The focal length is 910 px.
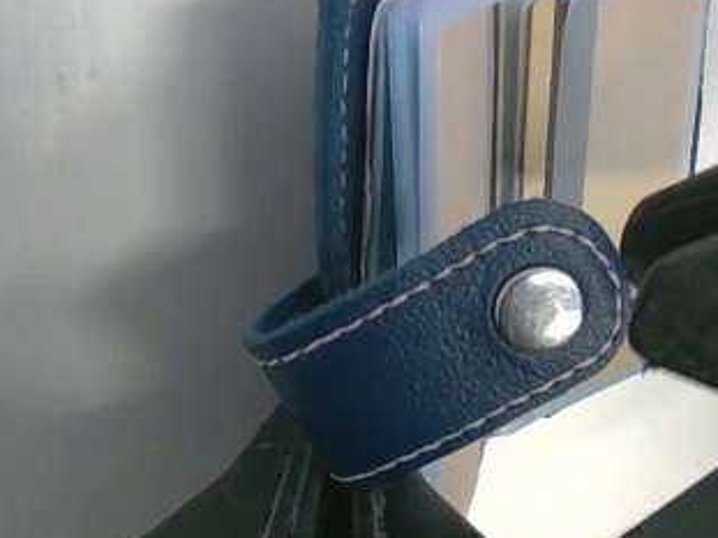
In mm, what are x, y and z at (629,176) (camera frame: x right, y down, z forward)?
(56, -19, 191)

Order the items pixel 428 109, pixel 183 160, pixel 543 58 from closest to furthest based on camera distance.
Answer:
pixel 428 109 → pixel 183 160 → pixel 543 58

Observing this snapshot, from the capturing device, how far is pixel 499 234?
0.094 m

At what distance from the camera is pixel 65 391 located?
0.442 feet

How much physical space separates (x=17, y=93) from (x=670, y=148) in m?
0.138

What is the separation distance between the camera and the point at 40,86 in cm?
12.3

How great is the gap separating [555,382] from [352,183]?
0.036 m

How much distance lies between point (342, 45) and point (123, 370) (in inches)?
2.46

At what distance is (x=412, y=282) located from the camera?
9.4 cm

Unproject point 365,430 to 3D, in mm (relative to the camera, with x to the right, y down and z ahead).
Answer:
(0, 18, 98)

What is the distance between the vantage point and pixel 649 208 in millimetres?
137

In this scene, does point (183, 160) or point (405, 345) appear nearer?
point (405, 345)

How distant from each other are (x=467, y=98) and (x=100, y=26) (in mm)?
53

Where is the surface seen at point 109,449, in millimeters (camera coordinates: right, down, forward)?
(-40, 29, 142)

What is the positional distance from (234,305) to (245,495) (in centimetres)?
5.7

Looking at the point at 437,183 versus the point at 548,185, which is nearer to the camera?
the point at 437,183

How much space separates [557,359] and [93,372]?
74 millimetres

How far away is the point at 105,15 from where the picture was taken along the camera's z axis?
0.415 feet

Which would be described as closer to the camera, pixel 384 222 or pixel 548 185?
pixel 384 222

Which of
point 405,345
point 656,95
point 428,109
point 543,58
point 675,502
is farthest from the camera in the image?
point 675,502

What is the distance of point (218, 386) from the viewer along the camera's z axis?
0.502 feet

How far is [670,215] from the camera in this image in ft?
0.438

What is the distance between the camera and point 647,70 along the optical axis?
186 mm
